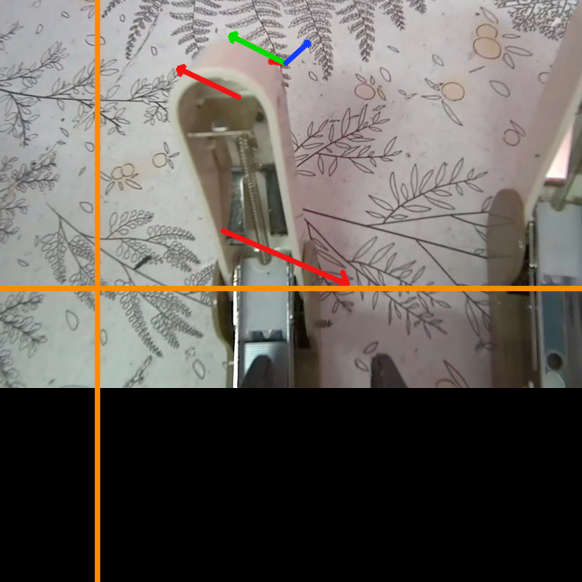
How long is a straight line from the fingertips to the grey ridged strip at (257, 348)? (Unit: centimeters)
1.7
